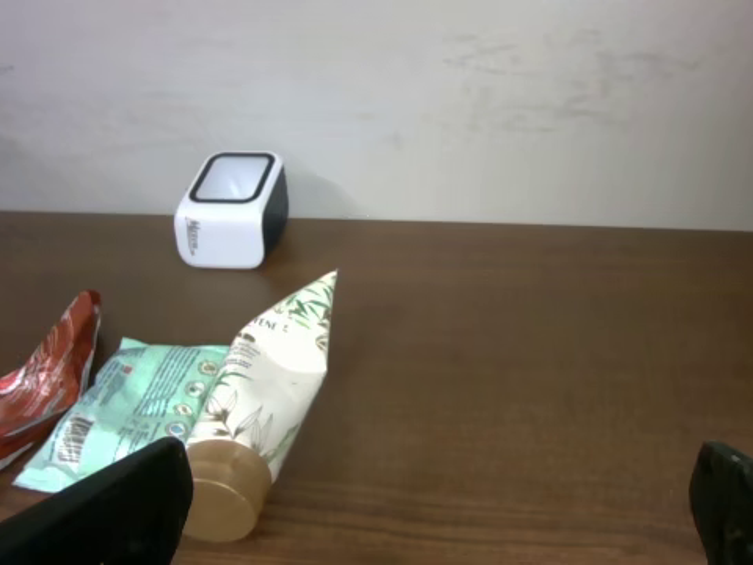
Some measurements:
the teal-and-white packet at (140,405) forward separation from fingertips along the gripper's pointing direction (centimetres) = 16.8
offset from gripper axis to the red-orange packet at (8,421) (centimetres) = left by 26.1, down by 13.3
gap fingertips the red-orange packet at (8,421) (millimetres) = 338
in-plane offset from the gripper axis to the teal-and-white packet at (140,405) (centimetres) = left by 17.7, down by 12.0
